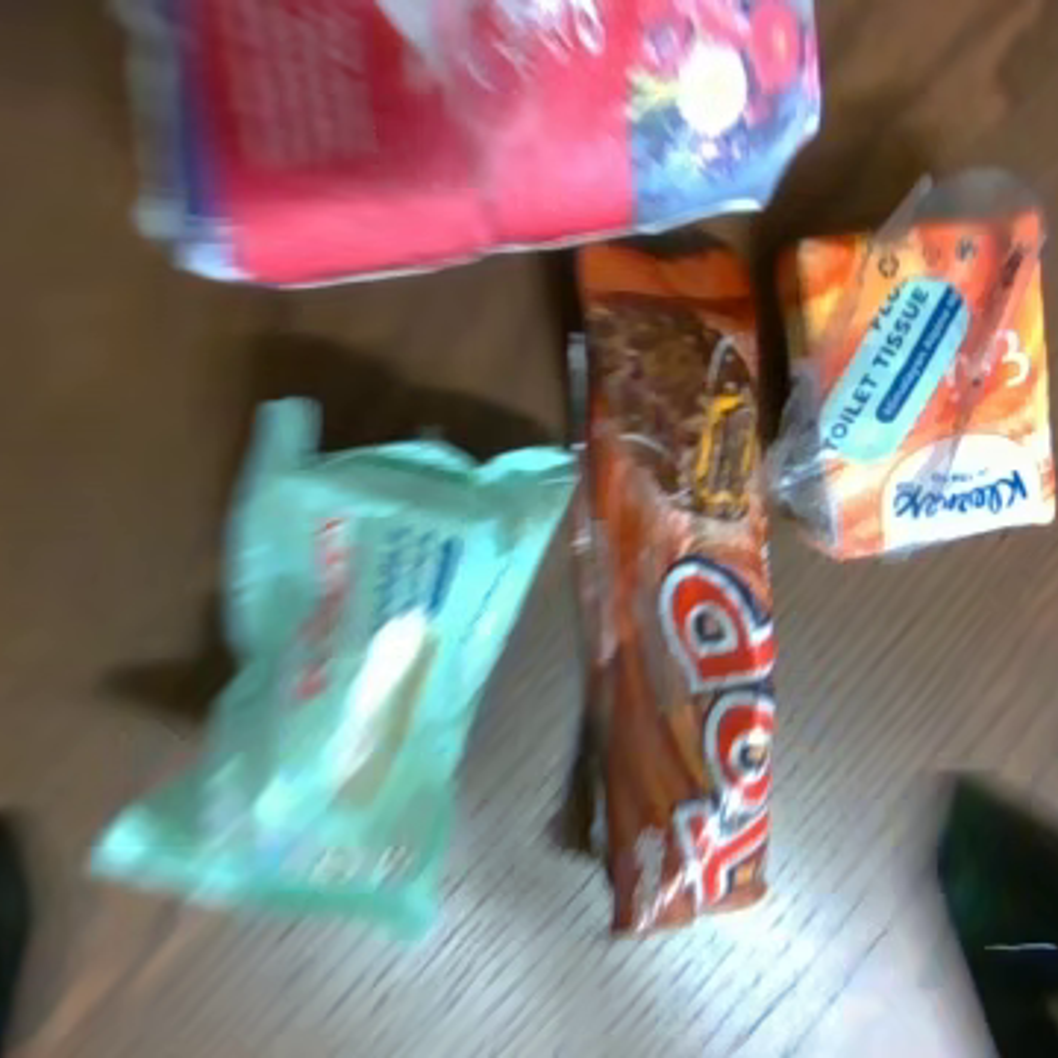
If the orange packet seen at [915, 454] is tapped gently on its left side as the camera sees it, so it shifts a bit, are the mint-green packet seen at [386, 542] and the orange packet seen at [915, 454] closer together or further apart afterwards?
further apart
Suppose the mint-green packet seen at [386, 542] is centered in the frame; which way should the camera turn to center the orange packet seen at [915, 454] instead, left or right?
right
